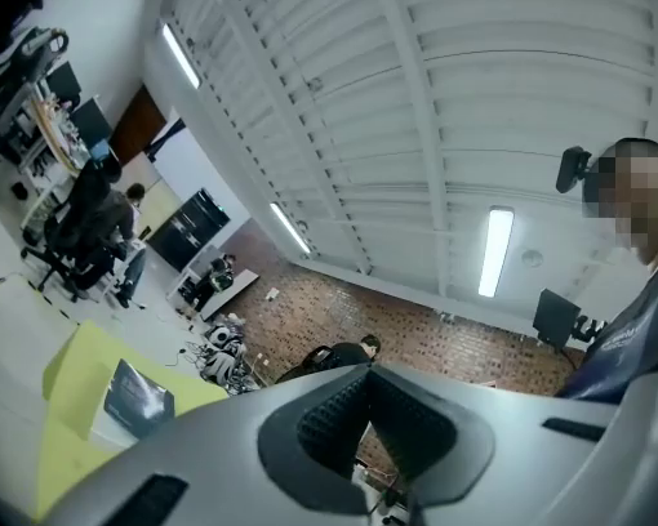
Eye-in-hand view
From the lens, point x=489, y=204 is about 4.7 feet away.
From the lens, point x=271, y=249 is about 20.1 feet away.
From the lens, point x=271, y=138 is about 8.6 feet away.
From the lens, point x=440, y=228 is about 5.9 feet away.
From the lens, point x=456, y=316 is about 7.7 feet away.
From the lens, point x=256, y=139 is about 9.4 feet away.
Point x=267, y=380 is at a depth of 10.1 feet.
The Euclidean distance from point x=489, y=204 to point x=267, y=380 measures 13.2 feet.
